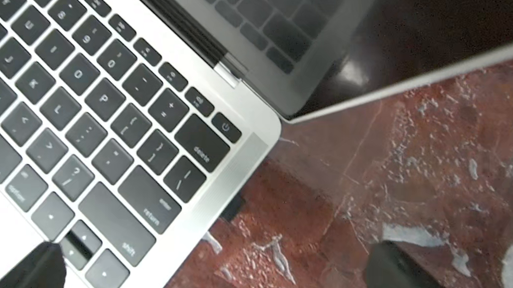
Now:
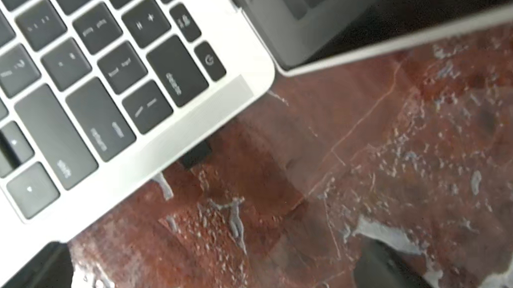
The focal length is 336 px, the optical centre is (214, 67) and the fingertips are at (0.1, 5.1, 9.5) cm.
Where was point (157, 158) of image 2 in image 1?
[202, 220]
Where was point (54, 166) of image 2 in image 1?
[120, 249]
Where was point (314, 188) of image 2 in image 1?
[338, 210]
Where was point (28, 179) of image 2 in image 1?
[101, 266]
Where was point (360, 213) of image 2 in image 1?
[382, 221]
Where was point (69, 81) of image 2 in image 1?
[117, 174]
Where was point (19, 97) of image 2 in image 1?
[80, 198]
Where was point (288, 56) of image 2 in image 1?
[288, 107]
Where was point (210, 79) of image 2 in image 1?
[229, 142]
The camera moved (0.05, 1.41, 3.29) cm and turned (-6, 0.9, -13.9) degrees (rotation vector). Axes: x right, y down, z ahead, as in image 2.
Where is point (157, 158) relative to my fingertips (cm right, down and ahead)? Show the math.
In image 1: (202, 220)
Lens distortion: small, but non-square pixels can throw off triangulation
Depth by eye ≈ 14.1 cm
Right of the camera ≈ -2.4 cm
Down from the camera ≈ 3.6 cm
From the fingertips = (right, down, depth) − fingertips = (-2.4, 3.6, 14.1) − (0.1, 5.1, 9.5) = (-2.5, -1.5, 4.6) cm
Between the fingers? no
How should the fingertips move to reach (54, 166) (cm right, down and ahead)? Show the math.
In image 1: (120, 249)
Lens distortion: small, but non-square pixels can throw off triangulation
Depth by eye ≈ 13.9 cm
Right of the camera ≈ -6.6 cm
Down from the camera ≈ 3.8 cm
From the fingertips = (right, down, depth) − fingertips = (-6.6, 3.8, 13.9) − (0.1, 5.1, 9.5) = (-6.7, -1.3, 4.4) cm
Between the fingers? no
